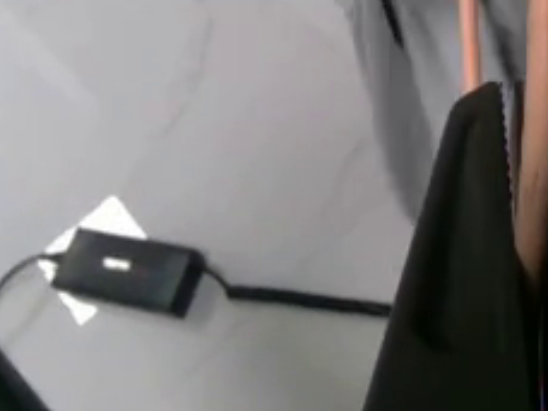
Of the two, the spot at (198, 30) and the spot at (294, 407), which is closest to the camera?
the spot at (294, 407)
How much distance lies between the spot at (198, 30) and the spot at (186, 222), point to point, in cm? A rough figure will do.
38cm
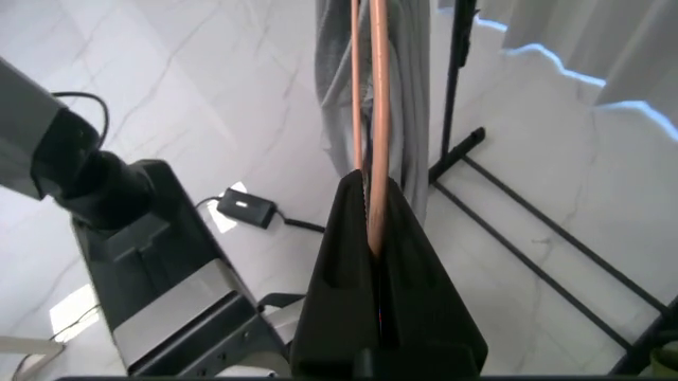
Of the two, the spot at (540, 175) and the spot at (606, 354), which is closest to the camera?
the spot at (606, 354)
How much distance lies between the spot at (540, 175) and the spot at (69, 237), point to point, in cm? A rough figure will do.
178cm
